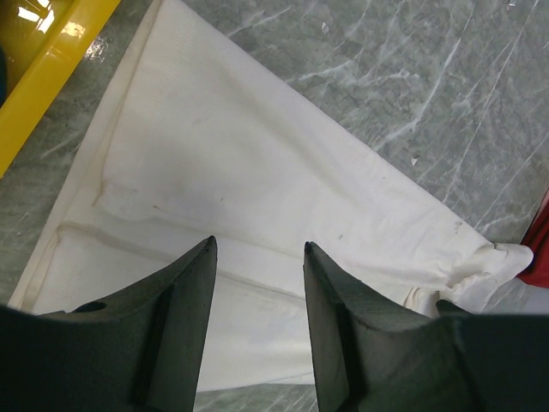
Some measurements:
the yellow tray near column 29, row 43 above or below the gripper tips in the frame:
above
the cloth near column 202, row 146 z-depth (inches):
9.1
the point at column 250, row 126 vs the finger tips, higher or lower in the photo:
higher
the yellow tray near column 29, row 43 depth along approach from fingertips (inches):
3.4
